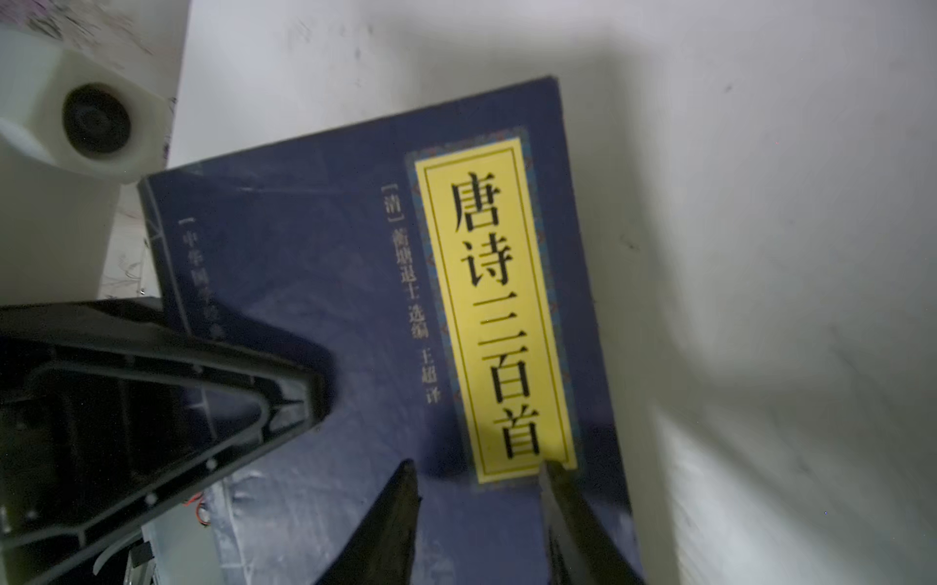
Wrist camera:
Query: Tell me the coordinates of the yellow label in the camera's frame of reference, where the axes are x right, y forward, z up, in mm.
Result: (1, 91, 28)
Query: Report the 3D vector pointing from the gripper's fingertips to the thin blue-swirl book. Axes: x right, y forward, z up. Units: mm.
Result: (-28, 0, 61)
